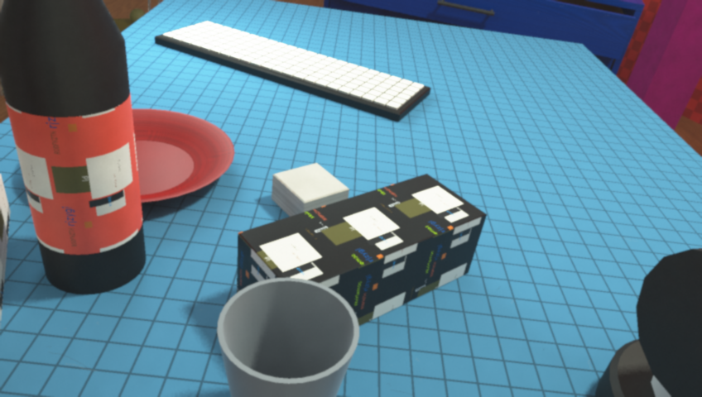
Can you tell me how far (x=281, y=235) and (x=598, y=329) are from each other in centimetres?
28.0

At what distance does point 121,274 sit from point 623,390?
0.37m

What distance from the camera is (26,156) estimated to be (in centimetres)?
36.0

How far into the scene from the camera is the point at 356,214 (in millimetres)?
441

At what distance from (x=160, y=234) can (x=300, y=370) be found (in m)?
0.20

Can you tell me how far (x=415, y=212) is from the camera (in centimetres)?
45.5

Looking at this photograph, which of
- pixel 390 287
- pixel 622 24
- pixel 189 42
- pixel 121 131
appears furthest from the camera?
pixel 622 24

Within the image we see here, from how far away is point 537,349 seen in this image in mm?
434

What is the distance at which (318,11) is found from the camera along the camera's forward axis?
3.906 feet

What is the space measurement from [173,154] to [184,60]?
30.2 cm

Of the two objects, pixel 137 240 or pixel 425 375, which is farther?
pixel 137 240

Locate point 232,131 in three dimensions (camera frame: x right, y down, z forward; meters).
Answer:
(-0.147, -0.083, 0.676)

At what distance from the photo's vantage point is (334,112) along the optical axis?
0.76 m

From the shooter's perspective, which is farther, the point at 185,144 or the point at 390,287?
the point at 185,144

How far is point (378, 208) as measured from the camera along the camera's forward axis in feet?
1.48

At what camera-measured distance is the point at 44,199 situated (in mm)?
375

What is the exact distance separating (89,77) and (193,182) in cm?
22.3

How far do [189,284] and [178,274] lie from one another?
0.01 metres

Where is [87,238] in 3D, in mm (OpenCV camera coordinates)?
(-190, 29, 394)

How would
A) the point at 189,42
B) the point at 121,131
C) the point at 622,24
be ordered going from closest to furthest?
1. the point at 121,131
2. the point at 189,42
3. the point at 622,24

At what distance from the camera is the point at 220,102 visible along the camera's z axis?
739mm

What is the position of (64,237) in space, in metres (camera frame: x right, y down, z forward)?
(-0.204, 0.028, 0.391)
